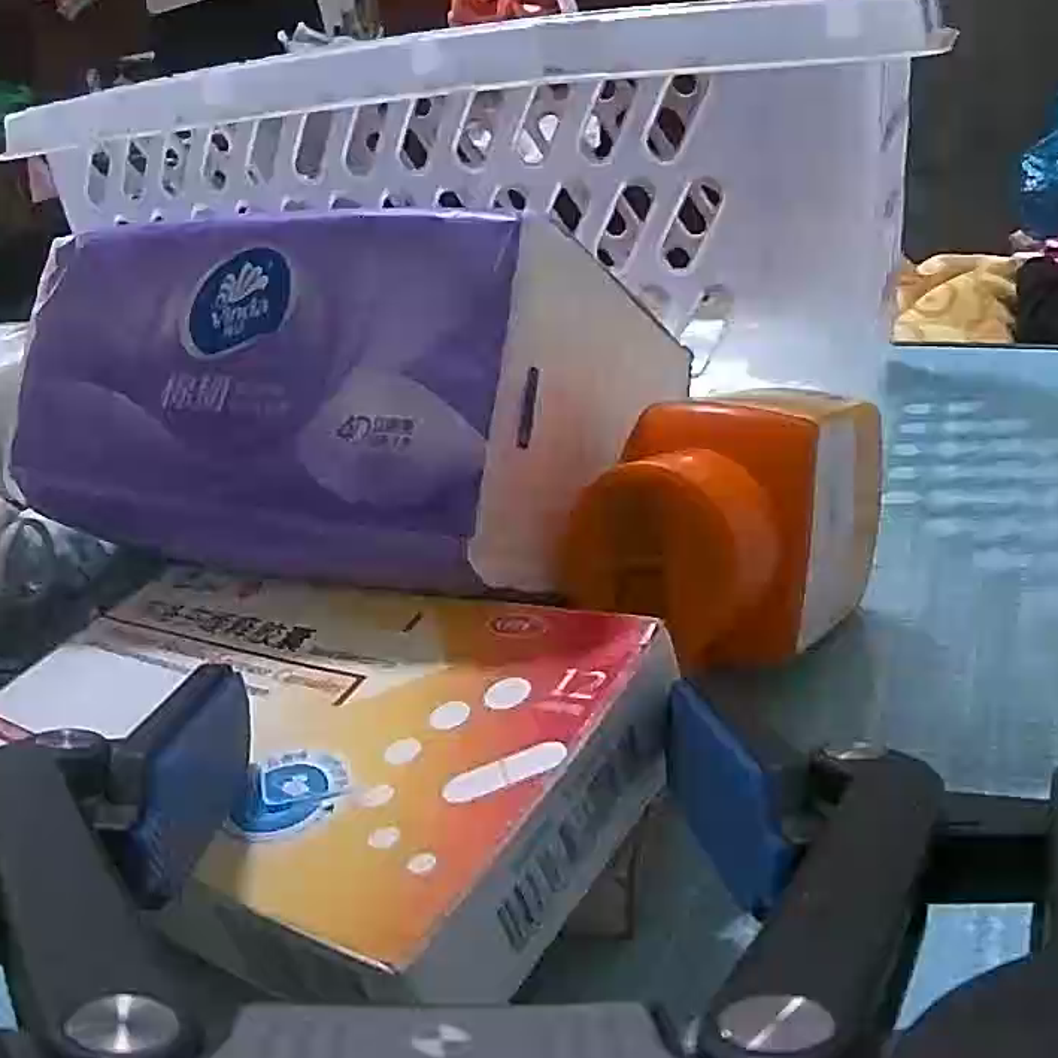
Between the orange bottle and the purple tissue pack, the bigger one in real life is the purple tissue pack.
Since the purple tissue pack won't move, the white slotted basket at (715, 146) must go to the left in the image to meet it.
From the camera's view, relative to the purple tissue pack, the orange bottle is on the right.
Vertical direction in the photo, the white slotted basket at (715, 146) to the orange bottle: down.
